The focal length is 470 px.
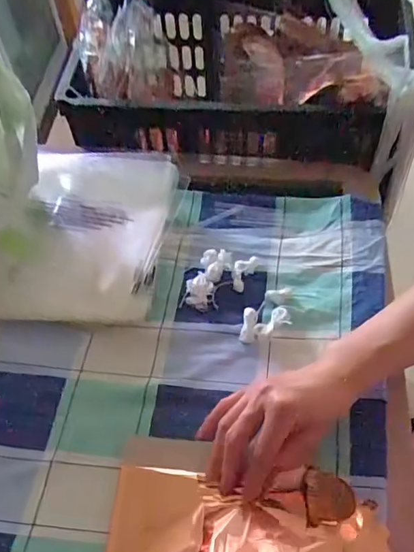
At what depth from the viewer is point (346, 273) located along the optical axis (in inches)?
19.83

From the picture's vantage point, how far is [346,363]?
375mm

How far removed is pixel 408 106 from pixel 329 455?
0.460 metres

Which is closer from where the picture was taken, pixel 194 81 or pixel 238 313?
pixel 238 313

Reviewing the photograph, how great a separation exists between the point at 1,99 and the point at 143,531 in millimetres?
444

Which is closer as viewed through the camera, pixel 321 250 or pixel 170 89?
pixel 321 250

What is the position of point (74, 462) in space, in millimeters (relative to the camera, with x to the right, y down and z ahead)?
(-115, 161, 381)

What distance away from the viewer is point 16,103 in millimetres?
542

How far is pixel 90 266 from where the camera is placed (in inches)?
20.00

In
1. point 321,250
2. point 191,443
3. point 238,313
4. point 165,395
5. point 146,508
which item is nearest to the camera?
point 146,508

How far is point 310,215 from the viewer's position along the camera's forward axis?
1.891 feet

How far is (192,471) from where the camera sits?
0.364m

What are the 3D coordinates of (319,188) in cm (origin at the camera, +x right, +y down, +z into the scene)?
(15.2, -10.5, 67.8)

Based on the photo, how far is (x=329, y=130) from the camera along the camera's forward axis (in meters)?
0.640

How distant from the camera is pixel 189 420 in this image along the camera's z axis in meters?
0.401

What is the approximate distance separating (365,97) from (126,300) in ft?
1.269

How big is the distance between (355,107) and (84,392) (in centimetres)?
46.8

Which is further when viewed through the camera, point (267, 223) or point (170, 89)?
point (170, 89)

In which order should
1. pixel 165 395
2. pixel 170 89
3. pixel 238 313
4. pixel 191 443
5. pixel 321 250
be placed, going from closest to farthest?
pixel 191 443, pixel 165 395, pixel 238 313, pixel 321 250, pixel 170 89

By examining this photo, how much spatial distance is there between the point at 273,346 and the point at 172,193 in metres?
0.229

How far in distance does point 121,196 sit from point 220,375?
0.788ft

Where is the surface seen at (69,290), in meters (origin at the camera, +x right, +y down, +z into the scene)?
(-0.136, 0.021, 0.487)

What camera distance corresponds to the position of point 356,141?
647mm
